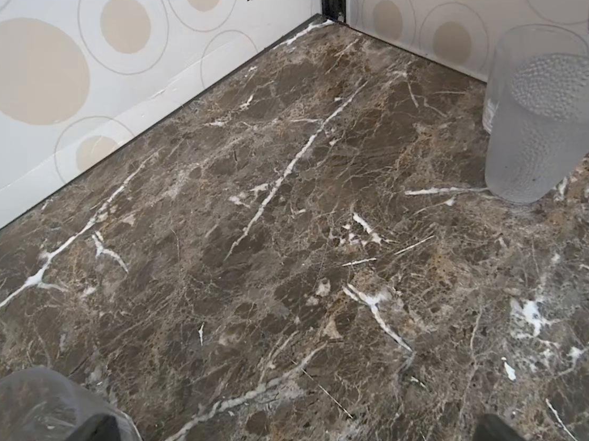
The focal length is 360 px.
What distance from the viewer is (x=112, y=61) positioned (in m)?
0.44

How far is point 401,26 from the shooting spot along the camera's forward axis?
551mm

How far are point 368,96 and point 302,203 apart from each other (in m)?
0.17

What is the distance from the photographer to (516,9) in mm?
427

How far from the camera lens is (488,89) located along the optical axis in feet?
1.18

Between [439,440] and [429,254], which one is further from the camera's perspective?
[429,254]

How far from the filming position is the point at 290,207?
363mm

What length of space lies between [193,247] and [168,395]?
12.9 cm

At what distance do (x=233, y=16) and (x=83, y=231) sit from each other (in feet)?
1.11

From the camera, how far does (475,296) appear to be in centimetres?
28.4

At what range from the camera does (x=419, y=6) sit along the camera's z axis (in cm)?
51.2

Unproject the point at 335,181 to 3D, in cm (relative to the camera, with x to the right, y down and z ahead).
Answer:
(4.3, -3.8, 37.3)

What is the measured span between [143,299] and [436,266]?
0.26m

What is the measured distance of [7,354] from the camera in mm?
316

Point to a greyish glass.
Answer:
[10,439]

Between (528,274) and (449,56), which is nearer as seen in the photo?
(528,274)

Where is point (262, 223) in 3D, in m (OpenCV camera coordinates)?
(-0.031, 0.004, 0.356)

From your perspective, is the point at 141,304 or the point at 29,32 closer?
the point at 141,304
